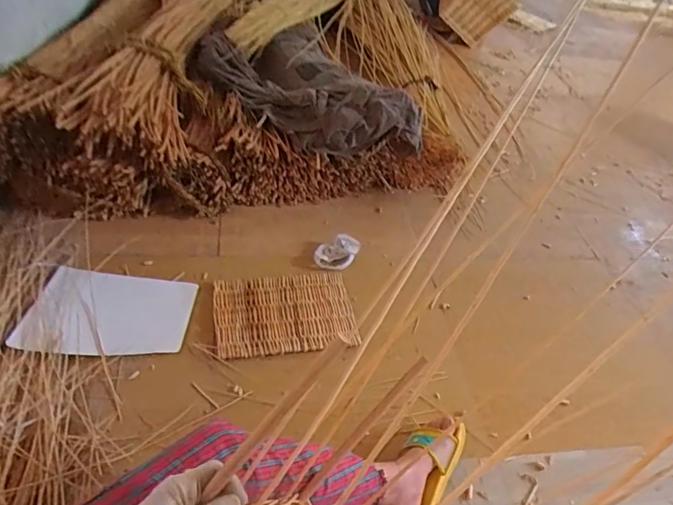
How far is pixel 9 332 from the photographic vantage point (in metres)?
0.990

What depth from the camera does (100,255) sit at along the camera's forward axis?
1248 millimetres

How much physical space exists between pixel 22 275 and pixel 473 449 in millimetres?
1072

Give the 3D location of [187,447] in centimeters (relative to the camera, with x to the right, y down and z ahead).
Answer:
(-18.5, 24.3, 60.7)

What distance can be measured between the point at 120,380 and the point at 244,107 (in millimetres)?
871

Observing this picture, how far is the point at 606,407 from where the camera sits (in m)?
1.199

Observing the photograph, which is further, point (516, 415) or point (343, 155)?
point (343, 155)

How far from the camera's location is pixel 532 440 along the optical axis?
1124mm

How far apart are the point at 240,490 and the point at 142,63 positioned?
4.167ft

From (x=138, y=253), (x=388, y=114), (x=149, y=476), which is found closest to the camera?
(x=149, y=476)

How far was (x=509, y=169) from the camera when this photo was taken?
1809mm

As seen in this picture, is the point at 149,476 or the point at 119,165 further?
the point at 119,165

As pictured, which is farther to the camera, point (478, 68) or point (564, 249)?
point (478, 68)

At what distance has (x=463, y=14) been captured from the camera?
2520mm

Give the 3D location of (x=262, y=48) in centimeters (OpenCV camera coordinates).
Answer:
(-26.7, -73.3, 175.3)

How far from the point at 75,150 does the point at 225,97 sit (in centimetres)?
50.9

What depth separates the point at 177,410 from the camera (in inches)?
39.64

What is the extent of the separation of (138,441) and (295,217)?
79.4cm

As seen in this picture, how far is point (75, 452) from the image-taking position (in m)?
0.891

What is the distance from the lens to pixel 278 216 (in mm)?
1493

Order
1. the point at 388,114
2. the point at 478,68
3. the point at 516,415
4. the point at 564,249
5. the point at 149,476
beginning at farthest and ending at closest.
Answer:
the point at 478,68
the point at 564,249
the point at 388,114
the point at 516,415
the point at 149,476

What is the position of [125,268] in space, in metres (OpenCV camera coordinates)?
(-0.536, 0.041, 1.241)

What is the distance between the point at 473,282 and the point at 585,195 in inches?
25.76
